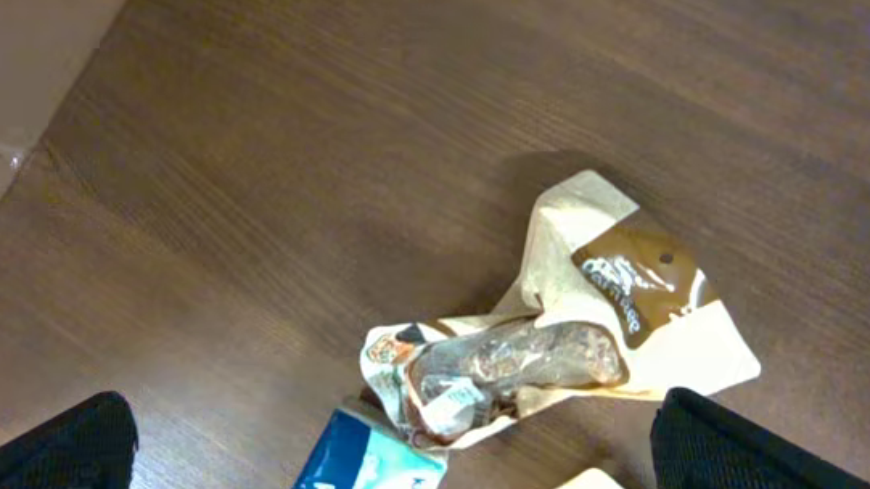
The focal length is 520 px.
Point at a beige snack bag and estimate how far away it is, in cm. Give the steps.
Position in the image: (607, 325)
Opposite edges: (406, 435), (692, 258)
Size in the image = √((692 − 406)² + (435 − 258)²) = 336 px
Physical size ≈ 19.9 cm
Distance from the camera = focal length × physical size / size in the image = 520 × 19.9 / 336 = 30.8 cm
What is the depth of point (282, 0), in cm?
41.6
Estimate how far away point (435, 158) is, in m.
0.380
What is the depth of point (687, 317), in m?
0.307
